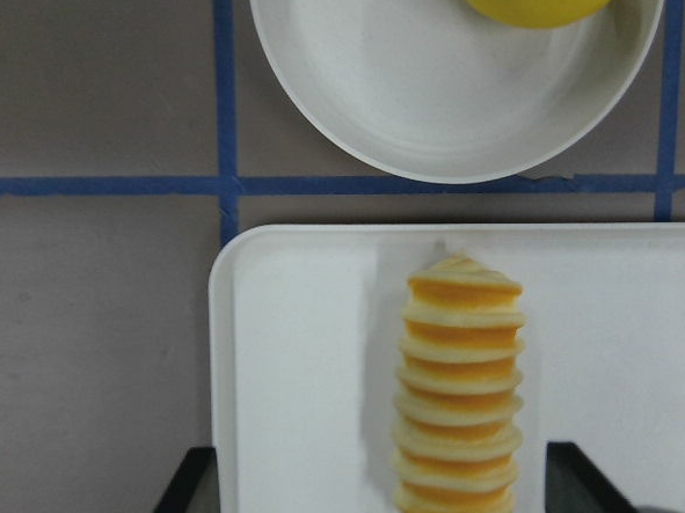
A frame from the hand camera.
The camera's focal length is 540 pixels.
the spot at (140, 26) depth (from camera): 27.2 centimetres.
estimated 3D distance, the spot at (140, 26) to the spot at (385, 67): 12.6 centimetres.
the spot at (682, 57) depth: 28.1 centimetres.
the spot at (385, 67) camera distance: 27.5 centimetres.
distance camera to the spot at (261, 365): 29.8 centimetres.
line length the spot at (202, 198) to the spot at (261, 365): 9.7 centimetres.
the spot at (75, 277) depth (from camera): 28.9 centimetres.
